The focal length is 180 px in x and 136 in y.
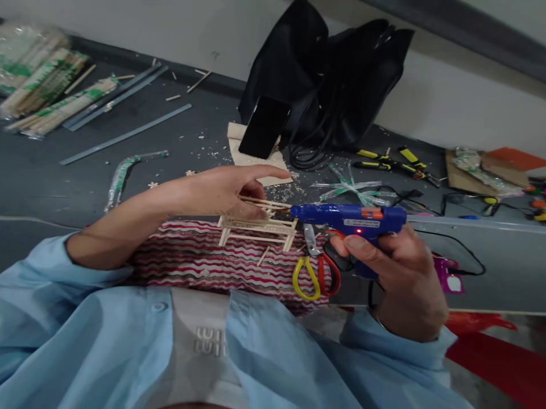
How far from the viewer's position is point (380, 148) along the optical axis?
57.1 cm

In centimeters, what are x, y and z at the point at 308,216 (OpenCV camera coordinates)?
(3.6, 1.7, 19.8)

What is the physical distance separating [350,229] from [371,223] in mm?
20

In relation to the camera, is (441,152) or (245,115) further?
(441,152)

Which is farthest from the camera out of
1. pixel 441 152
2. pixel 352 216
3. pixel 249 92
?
pixel 441 152

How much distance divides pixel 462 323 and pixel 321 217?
983 mm

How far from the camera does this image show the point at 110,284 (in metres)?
0.203

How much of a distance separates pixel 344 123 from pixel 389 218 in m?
0.371

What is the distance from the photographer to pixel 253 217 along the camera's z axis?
0.643 feet

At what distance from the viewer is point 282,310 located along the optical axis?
0.810 ft

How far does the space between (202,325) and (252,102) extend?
48.6cm

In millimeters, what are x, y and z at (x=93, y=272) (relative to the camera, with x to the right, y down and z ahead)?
(-204, 103, 183)

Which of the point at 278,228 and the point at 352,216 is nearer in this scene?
the point at 352,216

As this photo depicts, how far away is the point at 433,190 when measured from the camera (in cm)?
59.6

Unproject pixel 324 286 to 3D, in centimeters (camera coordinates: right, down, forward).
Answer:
(9.7, 21.2, 37.0)

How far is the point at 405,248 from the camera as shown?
0.179 metres

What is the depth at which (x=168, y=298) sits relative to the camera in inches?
7.61

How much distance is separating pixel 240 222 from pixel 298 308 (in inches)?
10.73

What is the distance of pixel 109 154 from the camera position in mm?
308

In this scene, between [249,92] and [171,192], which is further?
[249,92]

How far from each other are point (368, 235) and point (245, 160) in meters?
0.306

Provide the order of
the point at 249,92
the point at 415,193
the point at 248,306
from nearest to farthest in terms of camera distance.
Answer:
the point at 248,306 → the point at 249,92 → the point at 415,193

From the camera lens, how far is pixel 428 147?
2.148ft
